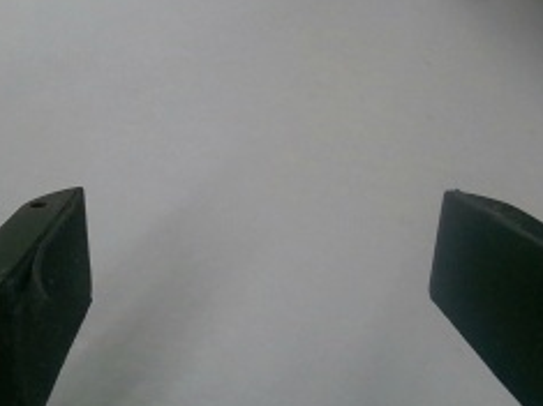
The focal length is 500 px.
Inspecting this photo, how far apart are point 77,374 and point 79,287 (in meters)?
0.055

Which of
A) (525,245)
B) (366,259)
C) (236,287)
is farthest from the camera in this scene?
(366,259)

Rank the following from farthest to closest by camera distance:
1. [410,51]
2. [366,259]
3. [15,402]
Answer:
[410,51]
[366,259]
[15,402]

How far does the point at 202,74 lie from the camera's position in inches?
8.08

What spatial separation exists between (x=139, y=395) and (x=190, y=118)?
10.3 centimetres

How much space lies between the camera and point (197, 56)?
0.209m

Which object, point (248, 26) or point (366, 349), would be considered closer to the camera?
point (366, 349)

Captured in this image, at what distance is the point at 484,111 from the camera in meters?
0.263

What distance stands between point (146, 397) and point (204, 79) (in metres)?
0.126

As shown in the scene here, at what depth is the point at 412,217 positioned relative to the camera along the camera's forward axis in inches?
8.25

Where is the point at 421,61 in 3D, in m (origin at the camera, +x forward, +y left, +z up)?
(0.265, -0.075, 0.072)

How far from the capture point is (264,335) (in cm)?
16.0

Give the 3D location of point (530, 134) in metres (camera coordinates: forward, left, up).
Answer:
(0.267, -0.127, 0.034)

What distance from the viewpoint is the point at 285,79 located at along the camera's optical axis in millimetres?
222

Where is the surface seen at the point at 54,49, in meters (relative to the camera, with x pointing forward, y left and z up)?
(0.184, 0.083, 0.059)

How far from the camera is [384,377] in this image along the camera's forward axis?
0.170m

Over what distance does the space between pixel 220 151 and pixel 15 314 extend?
0.432ft

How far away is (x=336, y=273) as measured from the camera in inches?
7.17

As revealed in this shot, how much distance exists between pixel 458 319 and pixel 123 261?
0.321ft

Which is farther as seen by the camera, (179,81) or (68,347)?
(179,81)

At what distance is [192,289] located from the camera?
15.8 cm

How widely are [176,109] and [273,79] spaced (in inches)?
1.95

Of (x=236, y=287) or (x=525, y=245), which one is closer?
(x=525, y=245)
